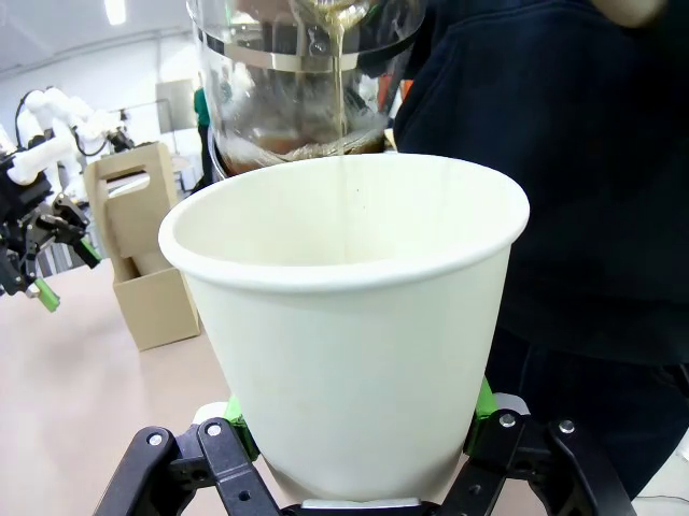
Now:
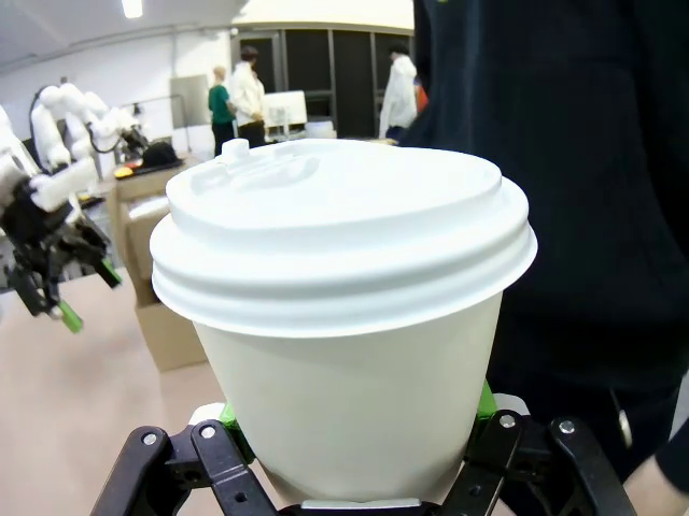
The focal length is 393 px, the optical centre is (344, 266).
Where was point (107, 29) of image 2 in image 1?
[91, 36]
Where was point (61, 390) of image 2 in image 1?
[41, 375]
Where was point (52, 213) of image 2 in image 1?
[27, 187]
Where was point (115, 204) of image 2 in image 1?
[93, 181]
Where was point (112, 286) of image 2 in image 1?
[92, 267]
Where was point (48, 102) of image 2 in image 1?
[34, 107]
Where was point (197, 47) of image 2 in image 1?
[181, 51]
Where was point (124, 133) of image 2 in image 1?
[110, 136]
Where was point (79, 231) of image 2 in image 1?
[57, 211]
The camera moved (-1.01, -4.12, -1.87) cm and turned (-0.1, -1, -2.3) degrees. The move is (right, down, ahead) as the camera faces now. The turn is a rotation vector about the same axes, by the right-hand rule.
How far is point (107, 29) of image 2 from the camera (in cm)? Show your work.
Match in image 1: (91, 36)
Lens distortion: too large to triangulate
Depth ≈ 379.7 cm
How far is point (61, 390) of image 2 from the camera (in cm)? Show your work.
Match in image 1: (41, 375)
Lens distortion: too large to triangulate
Depth ≈ 40.1 cm
